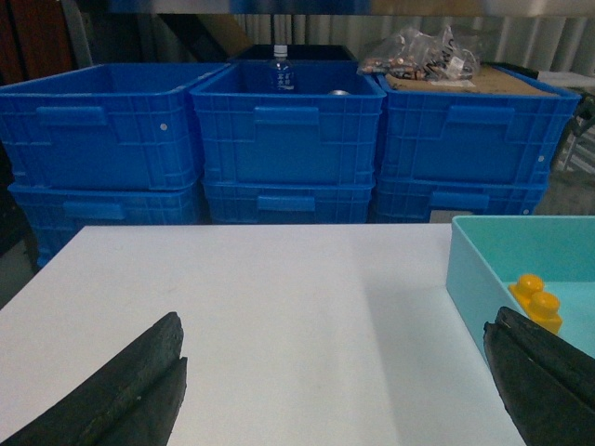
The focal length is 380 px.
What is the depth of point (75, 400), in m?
0.069
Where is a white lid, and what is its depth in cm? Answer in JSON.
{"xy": [280, 48], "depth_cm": 86.5}
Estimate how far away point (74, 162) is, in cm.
61.4
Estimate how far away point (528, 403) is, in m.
0.086
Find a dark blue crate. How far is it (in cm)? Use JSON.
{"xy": [437, 137], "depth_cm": 65.7}
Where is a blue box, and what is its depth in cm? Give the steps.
Pixel: (310, 137)
Opposite edges: (200, 122), (376, 124)
Size in pixels = sqrt((376 - 200)**2 + (124 - 122)**2) = 176 px
Real size ~ 29.0 cm
Distance = focal length * real size / size in pixels = 380 * 29.0 / 176 = 62.6 cm
